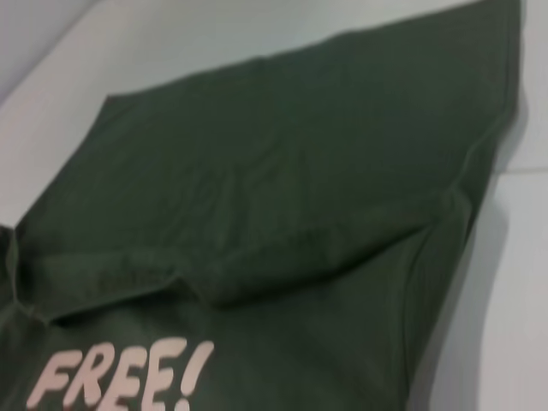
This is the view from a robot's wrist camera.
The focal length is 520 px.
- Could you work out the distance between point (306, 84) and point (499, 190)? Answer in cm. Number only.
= 25.6
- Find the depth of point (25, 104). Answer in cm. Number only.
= 87.9
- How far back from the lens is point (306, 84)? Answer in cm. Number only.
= 54.1
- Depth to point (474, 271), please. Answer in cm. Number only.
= 31.3
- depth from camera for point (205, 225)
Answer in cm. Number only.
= 45.2
